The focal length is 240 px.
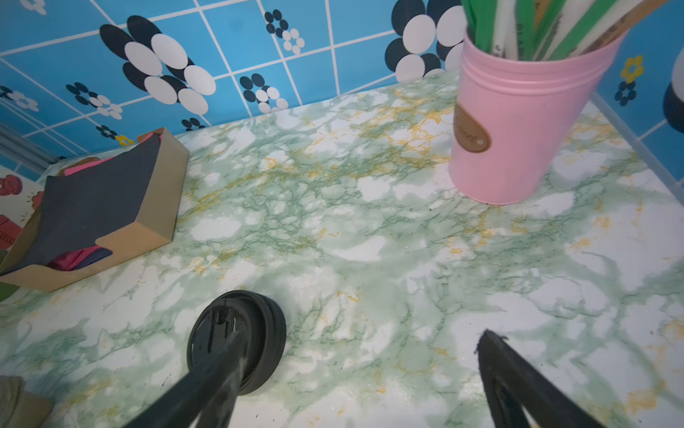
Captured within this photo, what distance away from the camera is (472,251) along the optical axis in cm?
26.1

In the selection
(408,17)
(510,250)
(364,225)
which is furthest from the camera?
(408,17)

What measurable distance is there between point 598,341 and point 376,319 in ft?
0.615

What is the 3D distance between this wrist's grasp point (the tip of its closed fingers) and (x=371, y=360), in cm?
15.5

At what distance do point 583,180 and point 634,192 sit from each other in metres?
0.046

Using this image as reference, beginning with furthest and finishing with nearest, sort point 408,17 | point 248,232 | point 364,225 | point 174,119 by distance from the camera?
1. point 174,119
2. point 408,17
3. point 248,232
4. point 364,225

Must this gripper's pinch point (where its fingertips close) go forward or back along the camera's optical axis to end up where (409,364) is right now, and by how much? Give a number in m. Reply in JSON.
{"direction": "forward", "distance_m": 0.123}

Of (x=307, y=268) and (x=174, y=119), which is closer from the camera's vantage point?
(x=307, y=268)

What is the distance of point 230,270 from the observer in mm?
308

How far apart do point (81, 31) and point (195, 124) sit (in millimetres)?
199

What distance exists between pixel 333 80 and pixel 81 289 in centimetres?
51.2

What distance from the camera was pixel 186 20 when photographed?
397 millimetres

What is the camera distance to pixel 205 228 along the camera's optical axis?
0.356 meters

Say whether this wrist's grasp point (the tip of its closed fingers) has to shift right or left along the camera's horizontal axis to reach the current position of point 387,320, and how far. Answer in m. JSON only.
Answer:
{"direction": "right", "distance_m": 0.032}

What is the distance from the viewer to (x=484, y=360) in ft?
0.283

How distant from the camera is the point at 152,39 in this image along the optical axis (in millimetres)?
417

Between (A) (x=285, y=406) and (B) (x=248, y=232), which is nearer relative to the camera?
(A) (x=285, y=406)

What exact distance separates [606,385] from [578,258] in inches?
3.96

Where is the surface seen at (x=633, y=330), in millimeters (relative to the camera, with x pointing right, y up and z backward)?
(233, -96, -200)

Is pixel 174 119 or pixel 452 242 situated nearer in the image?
pixel 452 242

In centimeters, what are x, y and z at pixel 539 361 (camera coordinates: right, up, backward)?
(15.5, -12.0, -20.2)

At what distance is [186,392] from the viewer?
7.1 centimetres

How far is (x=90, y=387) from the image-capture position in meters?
0.266

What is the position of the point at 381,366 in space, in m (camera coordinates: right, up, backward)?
(0.024, -0.136, -0.222)

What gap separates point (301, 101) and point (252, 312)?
412 millimetres

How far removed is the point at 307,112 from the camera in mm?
464

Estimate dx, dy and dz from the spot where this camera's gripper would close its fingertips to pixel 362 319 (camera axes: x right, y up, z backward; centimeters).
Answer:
(0.7, -5.5, -15.1)
